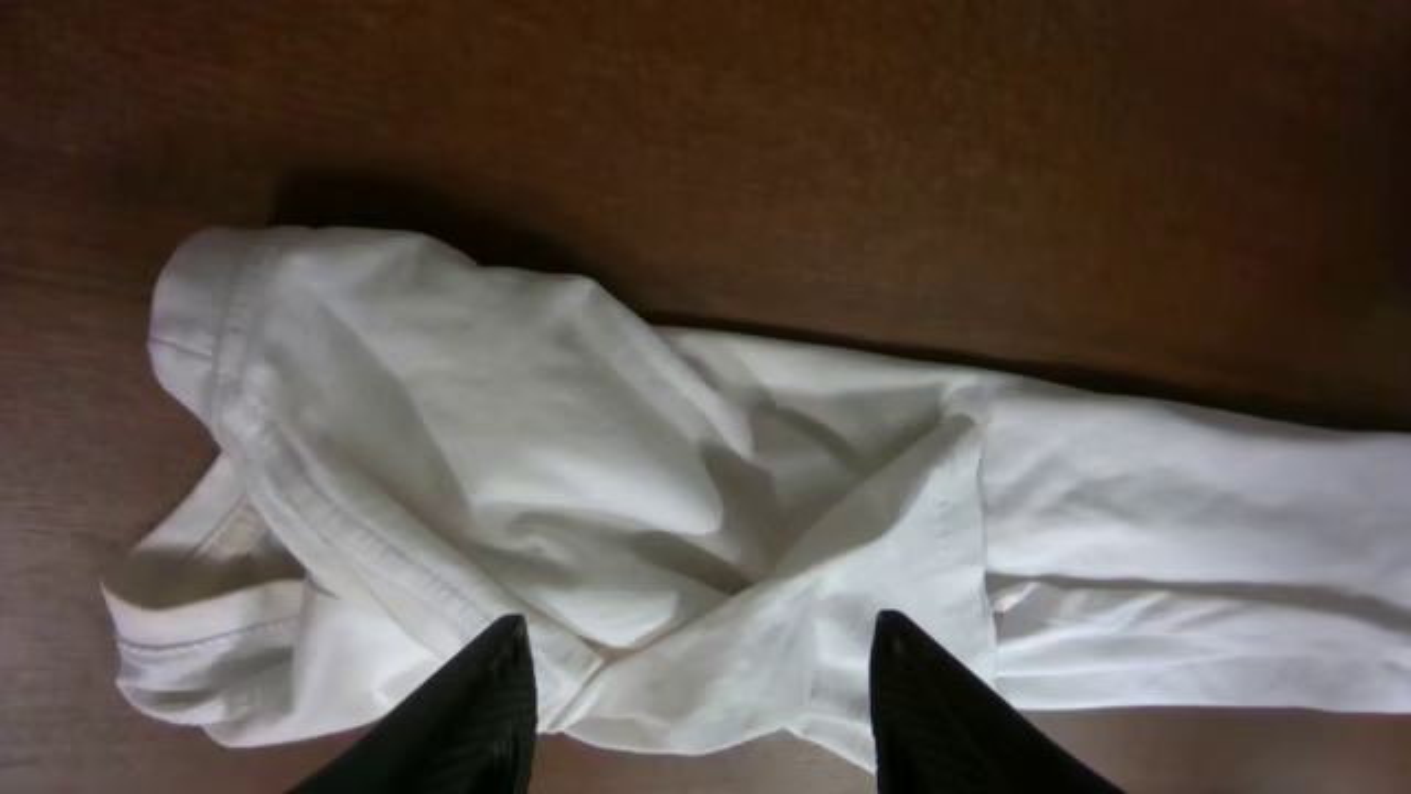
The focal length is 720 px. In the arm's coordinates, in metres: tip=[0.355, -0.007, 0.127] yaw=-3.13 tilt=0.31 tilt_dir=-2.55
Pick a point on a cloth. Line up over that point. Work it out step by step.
Cloth: at (684, 492)
Going straight down, the gripper lands at: (596, 403)
Gap right in the image ≈ 0.026 m
Gap up in the image ≈ -0.030 m
Image right, in the arm's axes = (cos(yaw), sin(yaw)) = (cos(-3.13), sin(-3.13)) = (-1.000, -0.012)
Image up, in the arm's axes = (-sin(yaw), cos(yaw)) = (0.012, -1.000)
Move = gap right × image right + gap up × image up = 0.026 × (-1.000, -0.012) + (-0.030) × (0.012, -1.000) = (-0.026, 0.030) m
Goal = tip + move = (0.355, -0.007) + (-0.026, 0.030) = (0.329, 0.023) m
Distance to move = √((-0.026)² + 0.030²) = 0.040 m
Lined up before the move (within 0.02 m)? 0.040 ≥ 0.02, so no
